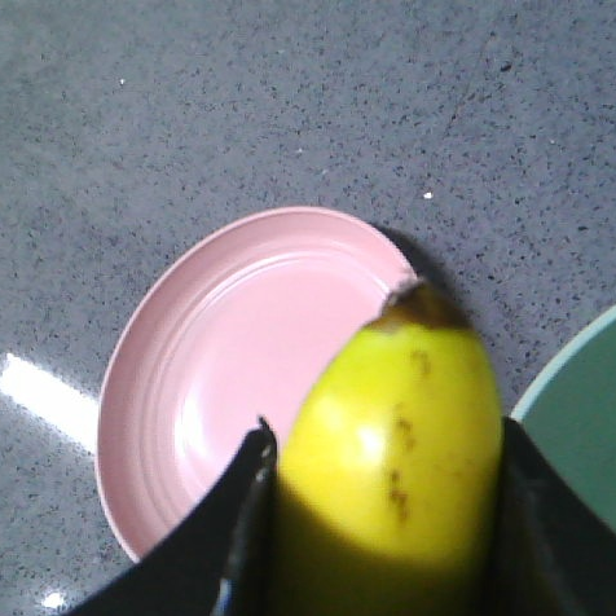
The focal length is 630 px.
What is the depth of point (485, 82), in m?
0.361
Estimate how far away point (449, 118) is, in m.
0.362
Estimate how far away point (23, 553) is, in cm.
36.9
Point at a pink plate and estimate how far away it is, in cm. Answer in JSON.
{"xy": [234, 333], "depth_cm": 36.0}
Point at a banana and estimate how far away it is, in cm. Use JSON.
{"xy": [390, 462], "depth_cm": 8.5}
